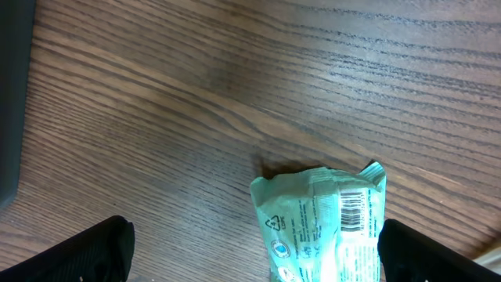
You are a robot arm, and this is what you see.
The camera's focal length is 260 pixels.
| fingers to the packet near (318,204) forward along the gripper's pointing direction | 50 millimetres |
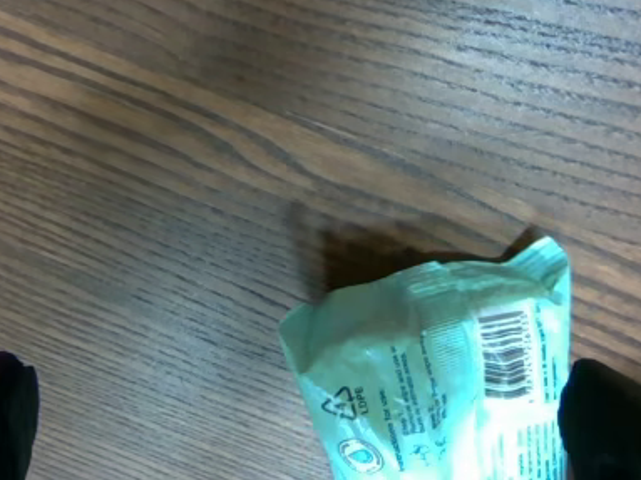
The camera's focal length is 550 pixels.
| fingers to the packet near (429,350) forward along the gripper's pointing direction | 46 millimetres |
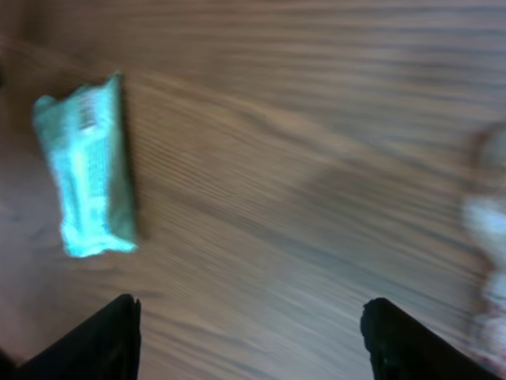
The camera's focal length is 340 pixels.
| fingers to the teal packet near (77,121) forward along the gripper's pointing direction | 167 millimetres |
